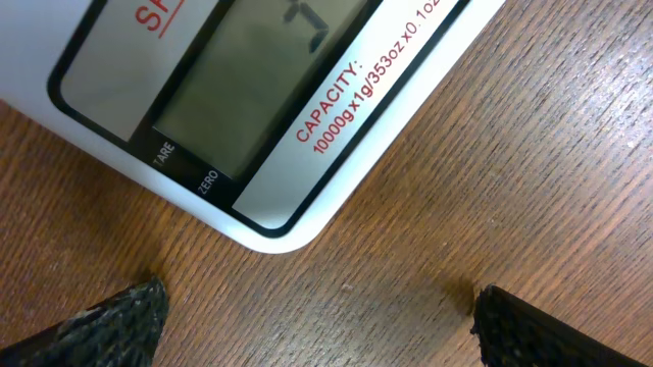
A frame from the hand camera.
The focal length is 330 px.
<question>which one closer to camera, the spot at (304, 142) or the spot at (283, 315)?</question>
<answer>Between the spot at (304, 142) and the spot at (283, 315), the one closer to the camera is the spot at (304, 142).</answer>
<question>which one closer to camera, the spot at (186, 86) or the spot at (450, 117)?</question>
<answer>Between the spot at (186, 86) and the spot at (450, 117), the one closer to the camera is the spot at (186, 86).</answer>
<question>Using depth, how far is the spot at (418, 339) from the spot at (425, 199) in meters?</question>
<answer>The distance separating the spot at (418, 339) and the spot at (425, 199) is roughly 0.046 m.</answer>
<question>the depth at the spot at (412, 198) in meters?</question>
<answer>The distance between the lens and the spot at (412, 198) is 0.092 m.</answer>
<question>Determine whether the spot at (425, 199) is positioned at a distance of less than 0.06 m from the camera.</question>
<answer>no</answer>
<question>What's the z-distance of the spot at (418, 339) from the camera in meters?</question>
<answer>The camera depth at the spot at (418, 339) is 0.103 m.</answer>
